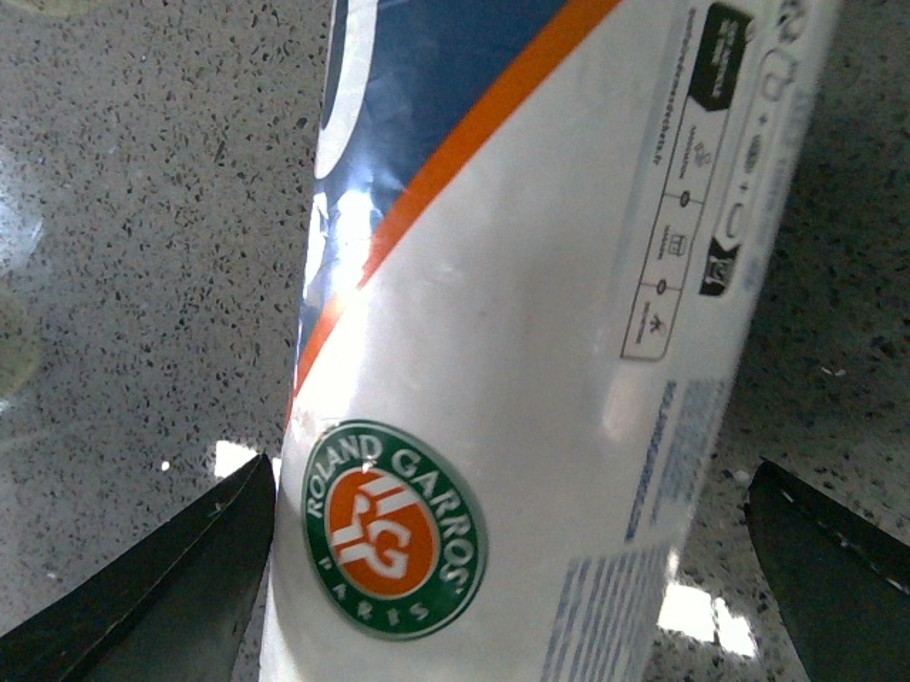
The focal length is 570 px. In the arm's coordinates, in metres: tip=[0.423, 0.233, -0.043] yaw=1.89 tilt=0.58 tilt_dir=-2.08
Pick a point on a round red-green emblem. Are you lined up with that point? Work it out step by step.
Round red-green emblem: at (391, 530)
Going straight down, the gripper lands at: (500, 474)
Error right in the image ~ -0.006 m
Error up in the image ~ 0.000 m
Image right, in the arm's axes = (cos(yaw), sin(yaw)) = (cos(1.89), sin(1.89)) = (-0.314, 0.949)
Image up, in the arm's axes = (-sin(yaw), cos(yaw)) = (-0.949, -0.314)
Move = error right * image right + error up * image up = -0.006 * (-0.314, 0.949) + 0.000 * (-0.949, -0.314) = (0.002, -0.006) m
Goal = tip + move = (0.423, 0.233) + (0.002, -0.006) = (0.425, 0.227) m
Distance to move = sqrt(0.002**2 + (-0.006)**2) = 0.006 m
Lined up (within 0.02 m)? 0.006 < 0.02, so yes
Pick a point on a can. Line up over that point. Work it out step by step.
Can: at (555, 284)
Going straight down, the gripper lands at: (500, 474)
Error right in the image ~ 0.014 m
Error up in the image ~ 0.034 m
Image right, in the arm's axes = (cos(yaw), sin(yaw)) = (cos(1.89), sin(1.89)) = (-0.314, 0.949)
Image up, in the arm's axes = (-sin(yaw), cos(yaw)) = (-0.949, -0.314)
Move = error right * image right + error up * image up = 0.014 * (-0.314, 0.949) + 0.034 * (-0.949, -0.314) = (-0.037, 0.003) m
Goal = tip + move = (0.423, 0.233) + (-0.037, 0.003) = (0.386, 0.236) m
Distance to move = sqrt((-0.037)**2 + 0.003**2) = 0.037 m
Lined up before moving (within 0.02 m)? 0.037 >= 0.02, so no
